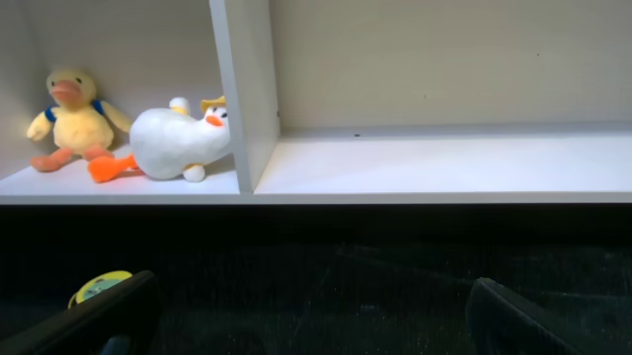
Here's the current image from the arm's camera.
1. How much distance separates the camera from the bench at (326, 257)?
33.9 cm.
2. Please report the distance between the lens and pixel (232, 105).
30.5 cm.
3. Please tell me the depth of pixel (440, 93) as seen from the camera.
46.9 cm.
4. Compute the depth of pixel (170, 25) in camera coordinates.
43.2 cm.
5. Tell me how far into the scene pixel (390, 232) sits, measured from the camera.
36.4 cm.
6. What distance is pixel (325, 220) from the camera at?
38.5 cm.
